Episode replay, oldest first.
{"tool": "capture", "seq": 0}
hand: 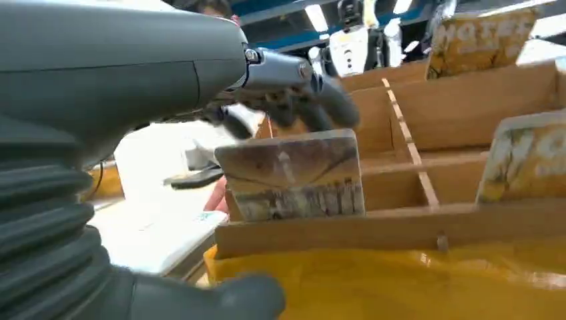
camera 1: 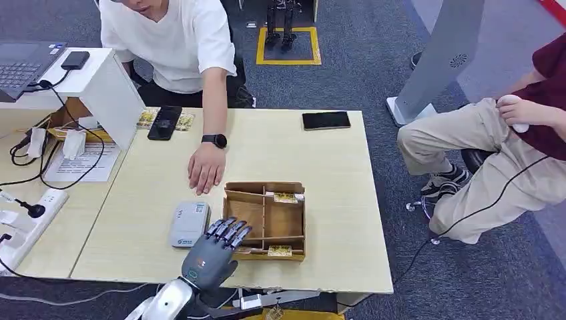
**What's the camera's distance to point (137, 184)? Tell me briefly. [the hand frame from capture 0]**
Approximately 0.60 meters.

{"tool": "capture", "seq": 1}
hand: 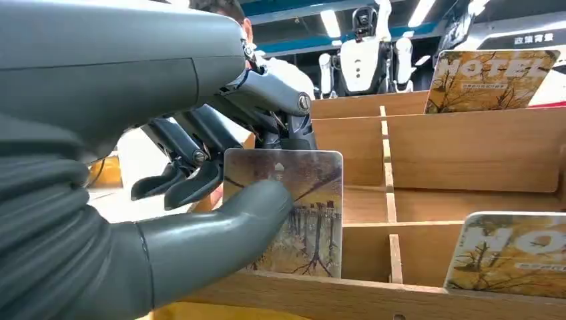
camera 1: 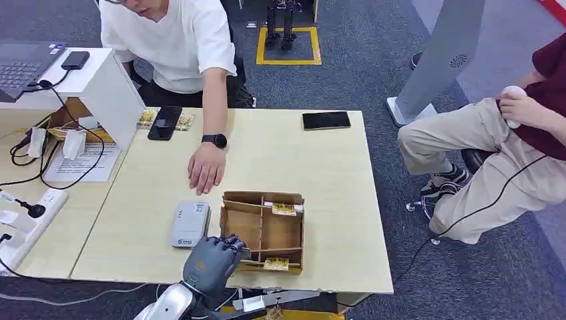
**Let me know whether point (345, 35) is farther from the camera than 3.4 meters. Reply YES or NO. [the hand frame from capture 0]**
NO

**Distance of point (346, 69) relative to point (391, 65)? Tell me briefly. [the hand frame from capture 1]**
roughly 0.31 meters

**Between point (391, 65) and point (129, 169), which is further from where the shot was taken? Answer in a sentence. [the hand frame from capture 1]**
The more distant is point (391, 65).

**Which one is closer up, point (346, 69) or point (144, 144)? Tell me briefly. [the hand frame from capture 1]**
Point (144, 144).

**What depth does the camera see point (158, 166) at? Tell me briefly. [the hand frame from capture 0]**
0.66 meters, roughly.

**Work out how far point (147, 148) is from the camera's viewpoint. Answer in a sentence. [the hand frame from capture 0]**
Point (147, 148) sits about 0.63 meters away.

